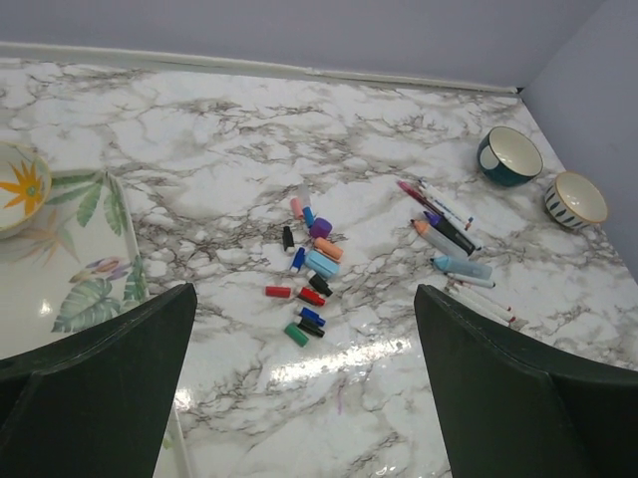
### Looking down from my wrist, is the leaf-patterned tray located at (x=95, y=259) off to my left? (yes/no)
Yes.

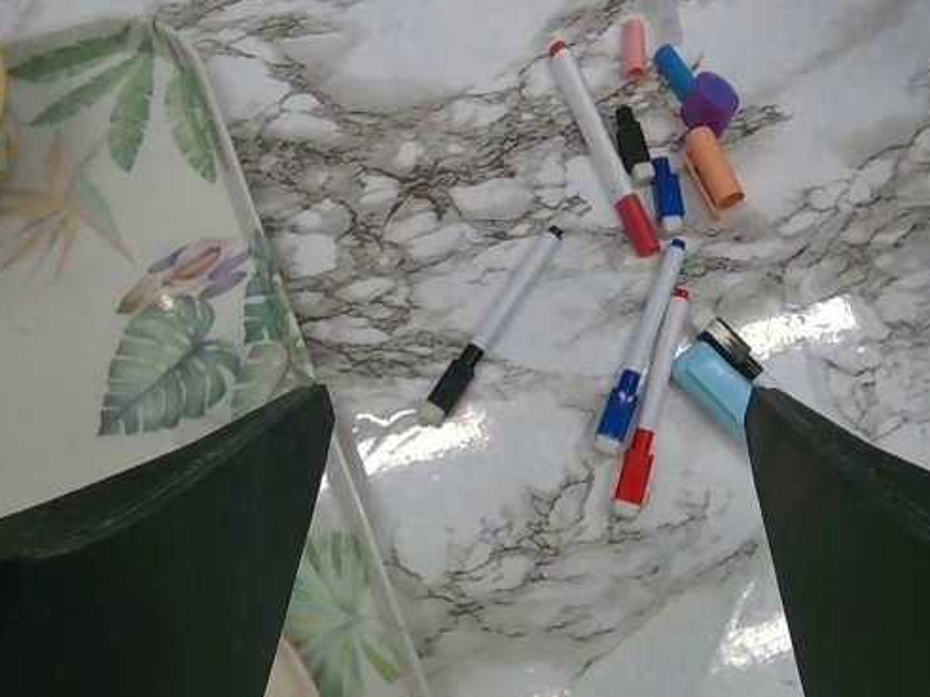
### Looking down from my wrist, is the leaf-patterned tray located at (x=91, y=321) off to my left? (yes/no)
Yes.

